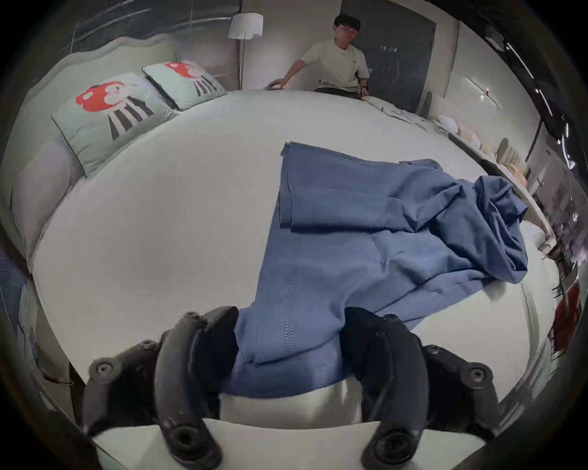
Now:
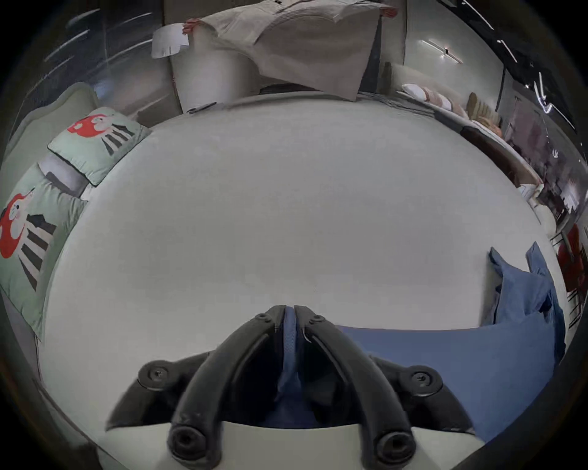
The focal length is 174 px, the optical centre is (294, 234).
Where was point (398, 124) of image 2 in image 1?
[412, 128]
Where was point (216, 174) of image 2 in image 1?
[301, 114]
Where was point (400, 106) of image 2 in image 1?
[422, 123]
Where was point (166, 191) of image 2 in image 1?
[270, 113]
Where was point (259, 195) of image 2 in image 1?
[326, 122]
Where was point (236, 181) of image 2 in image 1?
[314, 117]
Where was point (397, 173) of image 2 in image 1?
[395, 136]
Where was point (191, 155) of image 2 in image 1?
[280, 106]
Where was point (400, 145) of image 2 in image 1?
[405, 132]
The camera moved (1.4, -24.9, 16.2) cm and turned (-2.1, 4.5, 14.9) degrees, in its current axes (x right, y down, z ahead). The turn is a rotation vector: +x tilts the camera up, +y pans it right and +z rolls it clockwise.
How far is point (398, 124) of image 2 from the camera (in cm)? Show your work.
Same point in image 1: (412, 128)
Lens distortion: too large to triangulate
Estimated depth ~ 37.8 cm
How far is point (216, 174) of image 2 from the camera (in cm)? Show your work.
Same point in image 1: (301, 114)
Lens distortion: too large to triangulate
Estimated depth ~ 22.8 cm
